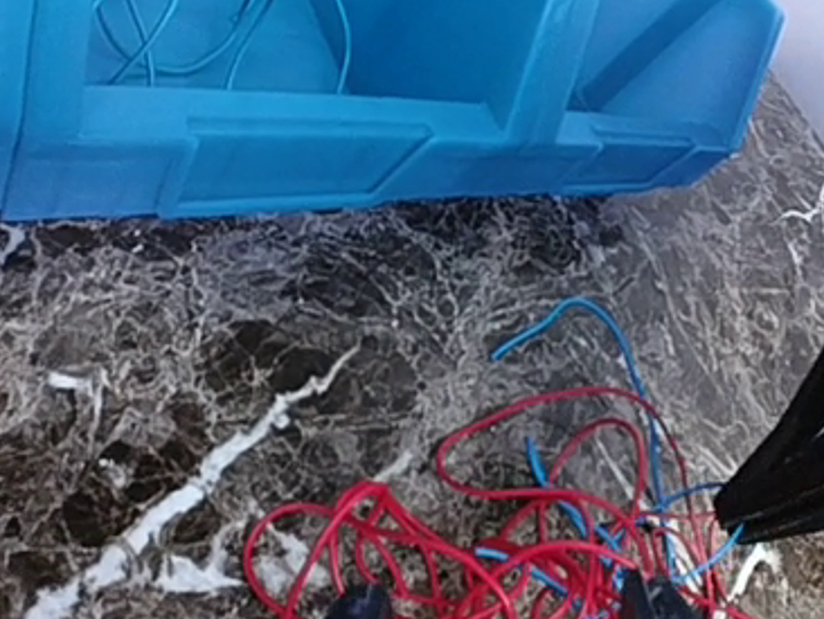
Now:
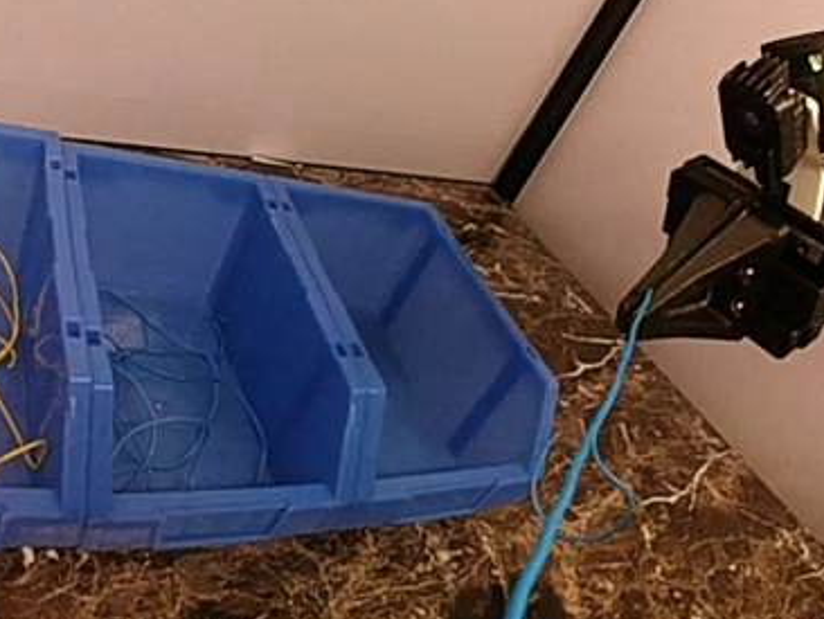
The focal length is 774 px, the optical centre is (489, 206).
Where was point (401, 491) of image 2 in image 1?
[589, 135]
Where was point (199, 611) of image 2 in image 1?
[238, 343]
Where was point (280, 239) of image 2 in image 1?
out of view
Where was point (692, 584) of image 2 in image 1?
out of view
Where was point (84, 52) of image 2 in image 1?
out of view
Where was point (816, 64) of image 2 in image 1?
out of view
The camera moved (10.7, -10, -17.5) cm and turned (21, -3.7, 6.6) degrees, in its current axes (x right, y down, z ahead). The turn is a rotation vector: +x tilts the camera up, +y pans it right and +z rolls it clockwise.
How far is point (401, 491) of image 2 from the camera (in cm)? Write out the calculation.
Match in image 1: (589, 135)
Lens distortion: too large to triangulate
Estimated depth ≈ 43.1 cm
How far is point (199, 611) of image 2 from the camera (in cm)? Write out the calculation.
Match in image 1: (238, 343)
Lens distortion: too large to triangulate
Estimated depth ≈ 35.2 cm
